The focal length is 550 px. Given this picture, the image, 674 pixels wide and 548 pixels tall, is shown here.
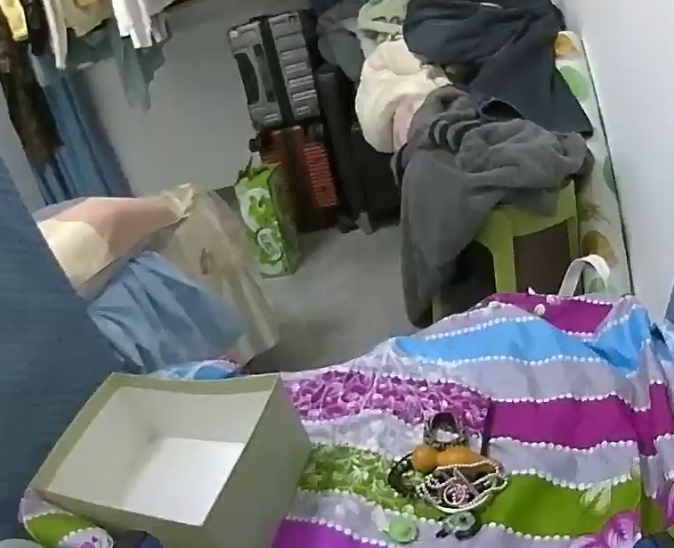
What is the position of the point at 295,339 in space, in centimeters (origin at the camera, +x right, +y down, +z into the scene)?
(-11.8, 18.2, 152.6)

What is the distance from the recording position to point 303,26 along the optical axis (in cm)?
174.2

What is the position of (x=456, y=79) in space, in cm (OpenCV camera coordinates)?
(27.7, -48.4, 126.4)

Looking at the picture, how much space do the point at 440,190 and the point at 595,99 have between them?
0.436 metres

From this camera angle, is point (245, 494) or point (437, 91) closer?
point (245, 494)

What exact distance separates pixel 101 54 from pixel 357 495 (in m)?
2.212

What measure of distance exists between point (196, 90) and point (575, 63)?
1.838 meters

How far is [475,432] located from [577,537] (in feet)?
0.532

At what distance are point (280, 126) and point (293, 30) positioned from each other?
34.6 cm

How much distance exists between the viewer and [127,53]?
1.838m

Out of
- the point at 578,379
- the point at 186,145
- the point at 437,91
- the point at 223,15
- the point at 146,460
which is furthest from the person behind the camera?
the point at 186,145

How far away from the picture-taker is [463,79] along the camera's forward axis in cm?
125.5

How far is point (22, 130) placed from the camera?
68.85 inches

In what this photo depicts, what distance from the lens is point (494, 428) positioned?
1.758ft

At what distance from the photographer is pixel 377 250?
6.100 feet

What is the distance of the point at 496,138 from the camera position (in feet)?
3.112

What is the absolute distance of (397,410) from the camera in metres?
0.574

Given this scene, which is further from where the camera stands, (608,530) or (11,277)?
(11,277)

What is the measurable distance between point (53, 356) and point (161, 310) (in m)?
0.270

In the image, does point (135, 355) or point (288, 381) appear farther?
point (135, 355)

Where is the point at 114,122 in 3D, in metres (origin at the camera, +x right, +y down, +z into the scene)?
(-1.137, -0.808, 2.578)

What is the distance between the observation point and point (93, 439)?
0.567m

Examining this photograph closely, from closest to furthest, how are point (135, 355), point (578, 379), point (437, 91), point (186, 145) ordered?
point (578, 379) < point (135, 355) < point (437, 91) < point (186, 145)
